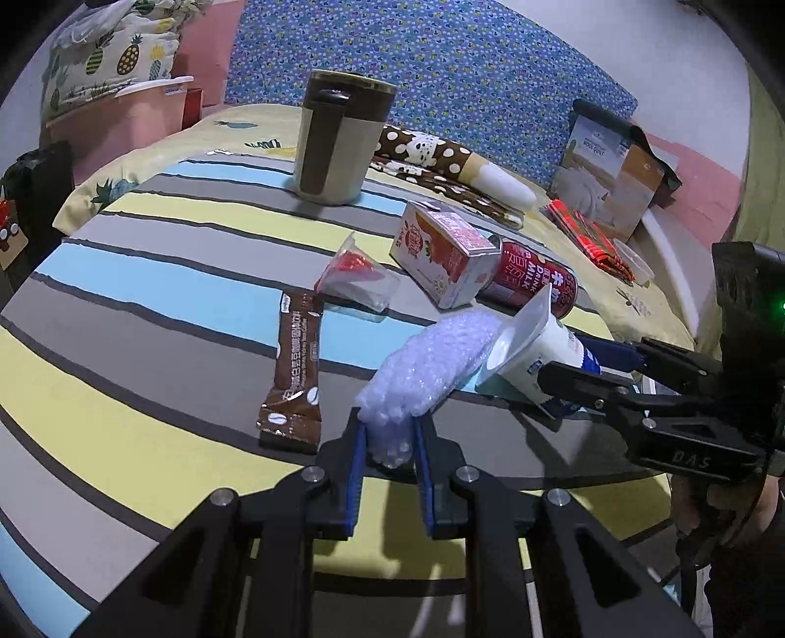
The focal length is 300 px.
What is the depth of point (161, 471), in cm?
8.9
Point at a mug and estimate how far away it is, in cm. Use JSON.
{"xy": [344, 107], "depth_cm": 17.7}
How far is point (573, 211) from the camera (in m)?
0.89
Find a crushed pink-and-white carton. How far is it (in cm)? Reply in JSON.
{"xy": [437, 247], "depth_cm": 19.6}
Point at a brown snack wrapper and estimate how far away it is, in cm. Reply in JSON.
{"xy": [290, 415], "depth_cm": 11.7}
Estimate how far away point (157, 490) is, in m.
0.08
